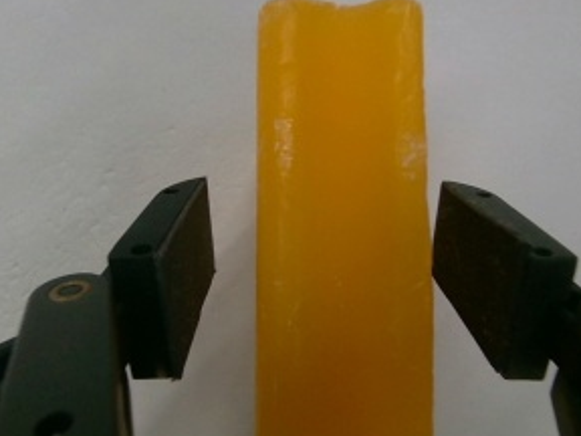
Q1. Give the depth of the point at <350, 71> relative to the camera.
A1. The point at <350, 71> sits about 0.082 metres away.

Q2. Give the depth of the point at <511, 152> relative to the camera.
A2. The point at <511, 152> sits about 0.144 metres away.

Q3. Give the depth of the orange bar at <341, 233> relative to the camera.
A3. The orange bar at <341, 233> sits about 0.081 metres away.

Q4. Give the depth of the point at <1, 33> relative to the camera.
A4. The point at <1, 33> sits about 0.146 metres away.

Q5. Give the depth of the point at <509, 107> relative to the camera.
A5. The point at <509, 107> sits about 0.145 metres away.

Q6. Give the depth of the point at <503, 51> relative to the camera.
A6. The point at <503, 51> sits about 0.147 metres away.

